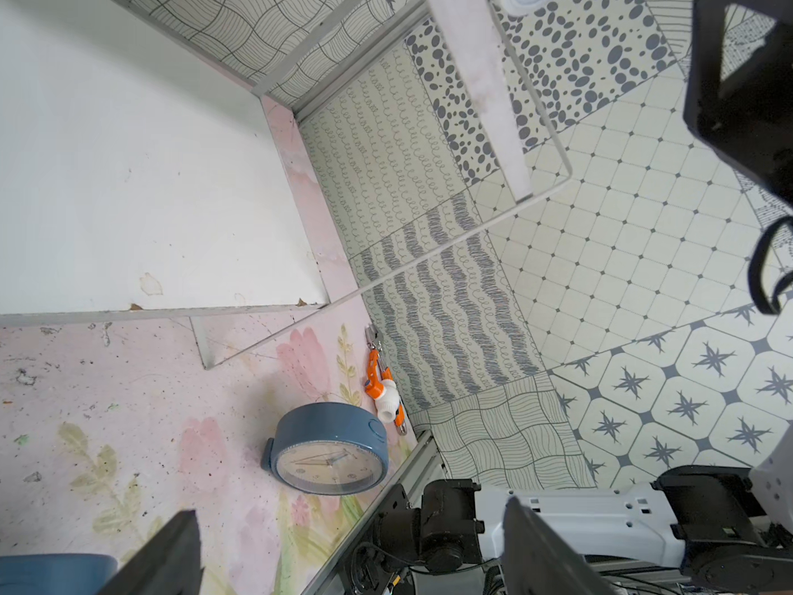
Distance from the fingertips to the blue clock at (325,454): 30.1 cm.
